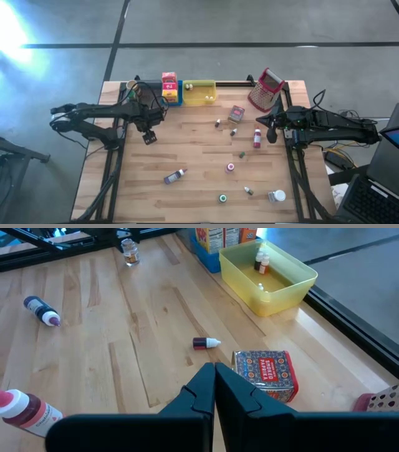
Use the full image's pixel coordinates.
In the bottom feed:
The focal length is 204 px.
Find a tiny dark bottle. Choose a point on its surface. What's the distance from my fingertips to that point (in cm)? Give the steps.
Where the fingertips would meet: at (217, 375), depth: about 10.9 cm
Tiny dark bottle: at (205, 343), depth: about 35.2 cm
Ahead = object depth - fingertip depth = 35.2 - 10.9 = 24.3 cm
Right of the fingertips: about 0.2 cm
Down from the fingertips: about -1.3 cm
Distance = sqrt(ahead^2 + right^2 + down^2) = sqrt(24.3^2 + 0.2^2 + (-1.3)^2) = 24.3 cm
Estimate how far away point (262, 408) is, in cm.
6.1
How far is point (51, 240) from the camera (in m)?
0.61
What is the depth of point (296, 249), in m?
2.21
